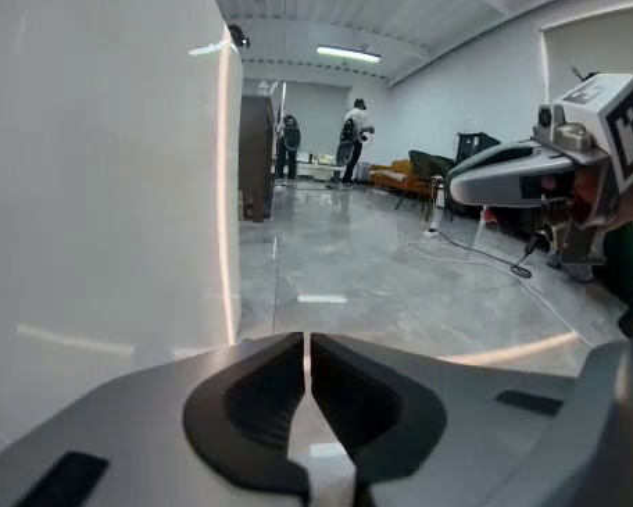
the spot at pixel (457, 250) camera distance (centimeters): 118
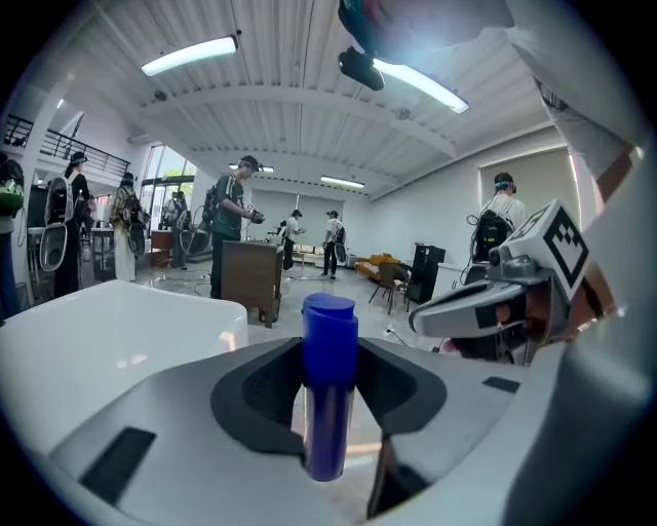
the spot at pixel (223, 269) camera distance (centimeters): 120
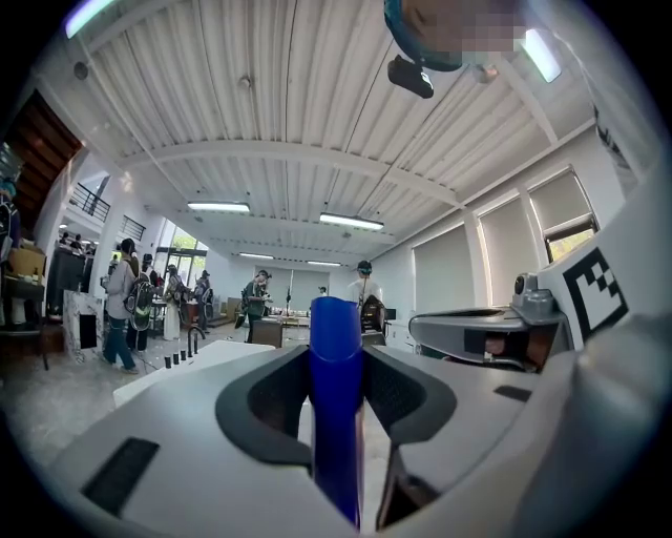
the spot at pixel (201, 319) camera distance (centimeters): 376
